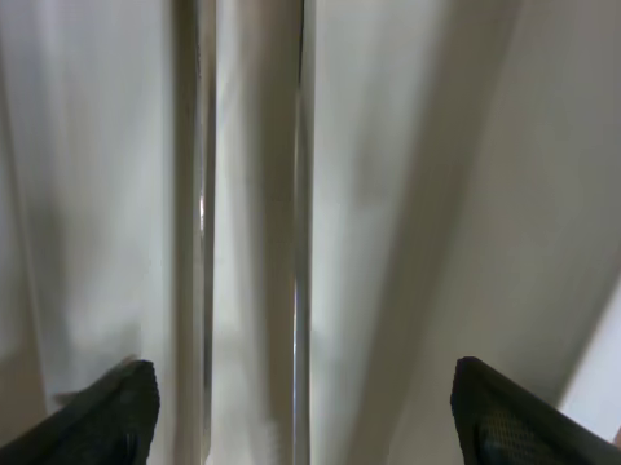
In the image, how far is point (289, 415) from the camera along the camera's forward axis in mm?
137

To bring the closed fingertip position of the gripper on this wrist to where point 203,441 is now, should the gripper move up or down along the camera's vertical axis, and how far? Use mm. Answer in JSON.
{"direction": "down", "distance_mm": 36}

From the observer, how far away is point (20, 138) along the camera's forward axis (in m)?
0.10

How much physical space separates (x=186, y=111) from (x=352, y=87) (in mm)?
40

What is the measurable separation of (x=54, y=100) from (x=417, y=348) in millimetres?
115

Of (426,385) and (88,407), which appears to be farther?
(426,385)

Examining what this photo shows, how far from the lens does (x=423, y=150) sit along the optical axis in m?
0.11

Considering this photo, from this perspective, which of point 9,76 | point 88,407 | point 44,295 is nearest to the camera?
point 88,407

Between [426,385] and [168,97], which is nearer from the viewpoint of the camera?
[168,97]

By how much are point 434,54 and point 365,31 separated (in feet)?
0.06

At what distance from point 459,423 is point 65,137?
0.11m

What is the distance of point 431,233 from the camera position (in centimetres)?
11.5

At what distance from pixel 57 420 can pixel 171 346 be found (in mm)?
60

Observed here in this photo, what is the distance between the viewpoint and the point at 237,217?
0.363 ft

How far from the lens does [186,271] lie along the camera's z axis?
0.380 ft

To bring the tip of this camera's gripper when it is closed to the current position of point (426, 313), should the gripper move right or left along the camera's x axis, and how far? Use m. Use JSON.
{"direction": "right", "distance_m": 0.035}

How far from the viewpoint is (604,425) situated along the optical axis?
0.271ft

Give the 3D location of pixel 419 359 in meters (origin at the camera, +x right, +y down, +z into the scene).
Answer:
(0.032, 0.038, 0.125)

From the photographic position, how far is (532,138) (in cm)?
9.6

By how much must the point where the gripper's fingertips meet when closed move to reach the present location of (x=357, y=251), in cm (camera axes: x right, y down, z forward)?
(1.5, -2.9, 2.3)

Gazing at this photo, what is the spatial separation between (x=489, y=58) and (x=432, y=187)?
3.3 cm

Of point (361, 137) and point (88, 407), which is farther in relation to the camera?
point (361, 137)

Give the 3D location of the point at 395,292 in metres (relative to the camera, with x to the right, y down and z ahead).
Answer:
(0.024, 0.017, 0.121)

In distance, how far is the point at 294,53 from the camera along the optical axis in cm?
9.7

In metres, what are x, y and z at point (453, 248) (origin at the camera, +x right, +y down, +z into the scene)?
(0.038, 0.004, 0.113)

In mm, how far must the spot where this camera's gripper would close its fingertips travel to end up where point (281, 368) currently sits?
37

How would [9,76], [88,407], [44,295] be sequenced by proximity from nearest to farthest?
[88,407] → [9,76] → [44,295]
